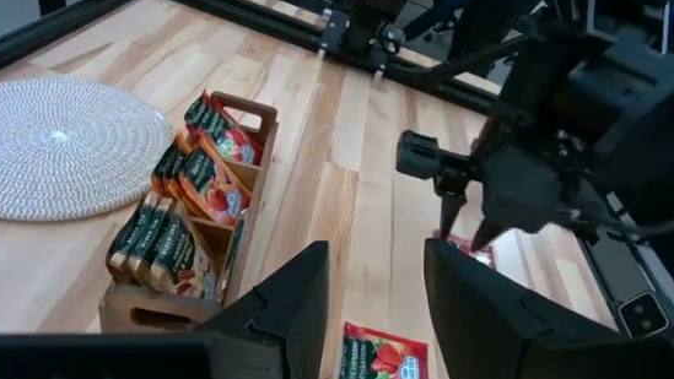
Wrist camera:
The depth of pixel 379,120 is 60.4 cm.
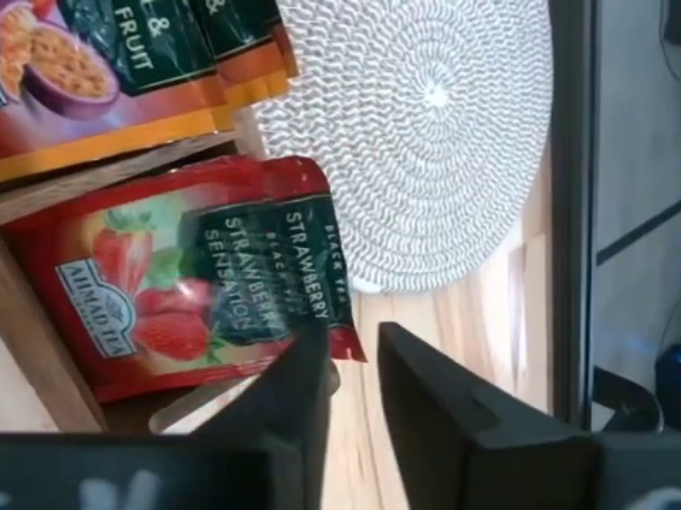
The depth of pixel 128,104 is 9.8 cm.
